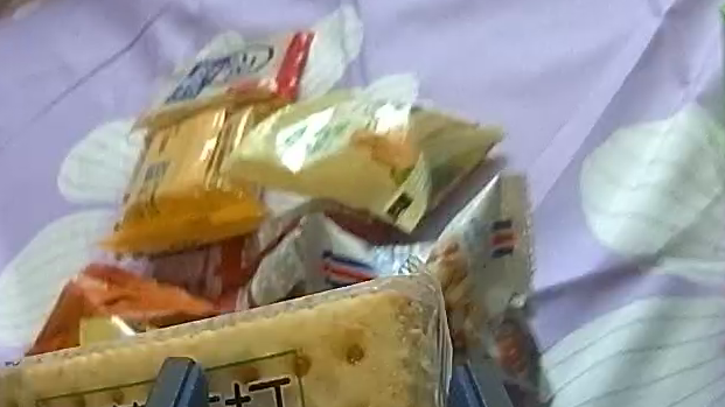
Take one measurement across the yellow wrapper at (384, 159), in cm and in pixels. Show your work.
Real span ~ 8.7 cm
Edges: (259, 121), (456, 181)
Span in the image = sqrt((456 - 259)**2 + (181 - 121)**2) = 206 px
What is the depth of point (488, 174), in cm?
28.4
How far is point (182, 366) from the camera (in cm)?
11.1
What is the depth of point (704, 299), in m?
0.209
